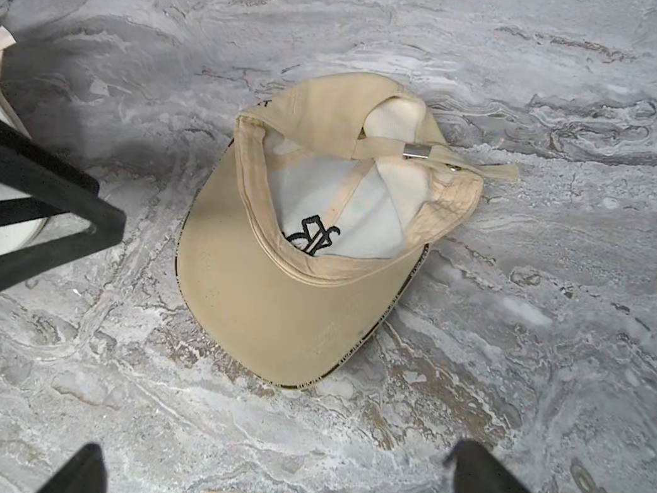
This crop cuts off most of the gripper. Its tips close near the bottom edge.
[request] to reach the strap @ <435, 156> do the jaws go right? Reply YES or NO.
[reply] YES
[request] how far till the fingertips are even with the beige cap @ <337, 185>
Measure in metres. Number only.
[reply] 0.30
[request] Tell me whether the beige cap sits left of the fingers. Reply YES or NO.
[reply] NO
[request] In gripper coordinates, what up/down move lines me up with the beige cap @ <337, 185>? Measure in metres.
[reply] 0.06 down
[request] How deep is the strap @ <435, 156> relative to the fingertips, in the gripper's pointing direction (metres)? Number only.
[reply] 0.27
